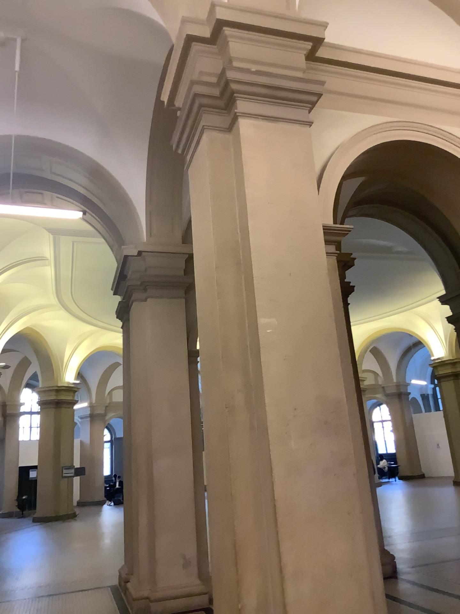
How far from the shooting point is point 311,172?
3566mm

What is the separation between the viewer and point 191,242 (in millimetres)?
3674

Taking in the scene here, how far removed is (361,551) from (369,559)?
0.18 ft

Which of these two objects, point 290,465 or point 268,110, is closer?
point 290,465

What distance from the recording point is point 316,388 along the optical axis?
3.06m

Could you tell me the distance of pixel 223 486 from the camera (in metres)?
2.94

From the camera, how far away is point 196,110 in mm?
3713

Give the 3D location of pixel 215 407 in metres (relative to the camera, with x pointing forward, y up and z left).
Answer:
(3.21, -0.68, 0.08)

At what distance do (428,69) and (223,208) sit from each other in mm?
2234

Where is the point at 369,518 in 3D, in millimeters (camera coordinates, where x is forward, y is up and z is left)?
(2902, -1241, -799)

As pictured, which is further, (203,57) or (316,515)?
(203,57)

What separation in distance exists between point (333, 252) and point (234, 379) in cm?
114

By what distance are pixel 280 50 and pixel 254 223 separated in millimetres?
1425

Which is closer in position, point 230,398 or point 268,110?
point 230,398

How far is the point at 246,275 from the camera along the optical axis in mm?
3238

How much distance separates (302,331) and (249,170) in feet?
3.74

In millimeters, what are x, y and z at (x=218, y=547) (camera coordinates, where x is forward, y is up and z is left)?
(2875, -1392, 62)

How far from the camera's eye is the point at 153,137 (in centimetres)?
452

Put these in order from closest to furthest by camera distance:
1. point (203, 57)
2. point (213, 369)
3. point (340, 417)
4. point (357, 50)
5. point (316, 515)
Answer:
point (316, 515) < point (340, 417) < point (213, 369) < point (203, 57) < point (357, 50)

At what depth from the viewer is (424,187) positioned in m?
4.65

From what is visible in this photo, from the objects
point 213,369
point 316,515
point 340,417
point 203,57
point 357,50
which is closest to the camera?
point 316,515

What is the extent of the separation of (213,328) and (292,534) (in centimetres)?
134

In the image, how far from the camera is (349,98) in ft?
13.5
